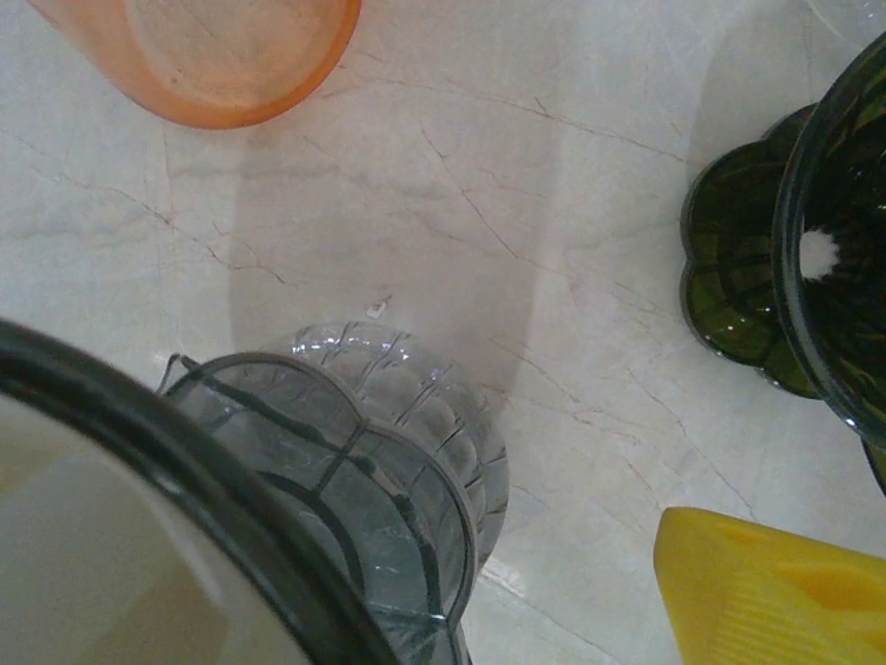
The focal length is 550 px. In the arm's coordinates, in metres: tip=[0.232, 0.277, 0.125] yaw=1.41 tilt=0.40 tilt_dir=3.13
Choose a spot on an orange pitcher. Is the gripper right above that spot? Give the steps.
Orange pitcher: pixel (204, 63)
Where the gripper would land: (461, 413)
Gap right in the image ≈ -0.094 m
Gap up in the image ≈ 0.131 m
Image right, in the arm's axes = (cos(yaw), sin(yaw)) = (cos(1.41), sin(1.41)) = (0.160, 0.987)
Image up, in the arm's axes = (-sin(yaw), cos(yaw)) = (-0.987, 0.160)
Move = gap right * image right + gap up * image up = -0.094 * (0.160, 0.987) + 0.131 * (-0.987, 0.160) = (-0.144, -0.072) m
Target = tip + move = (0.232, 0.277) + (-0.144, -0.072) = (0.088, 0.205) m
Distance to move = sqrt((-0.144)^2 + (-0.072)^2) = 0.161 m
Lined up (within 0.02 m)? 0.161 >= 0.02, so no
